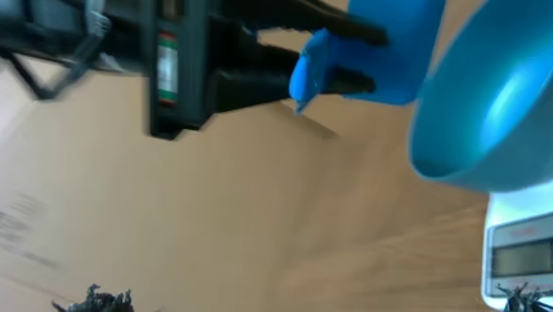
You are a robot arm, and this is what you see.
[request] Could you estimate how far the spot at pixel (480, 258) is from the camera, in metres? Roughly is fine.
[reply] About 0.34 metres from the camera.
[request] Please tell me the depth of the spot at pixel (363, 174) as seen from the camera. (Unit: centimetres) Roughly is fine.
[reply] About 71 centimetres.
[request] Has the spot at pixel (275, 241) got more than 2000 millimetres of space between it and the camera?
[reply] No
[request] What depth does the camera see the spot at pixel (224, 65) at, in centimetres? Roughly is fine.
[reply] The depth is 20 centimetres.
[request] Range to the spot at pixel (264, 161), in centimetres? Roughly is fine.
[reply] Maybe 107 centimetres.
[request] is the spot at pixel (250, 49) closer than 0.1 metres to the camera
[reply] No
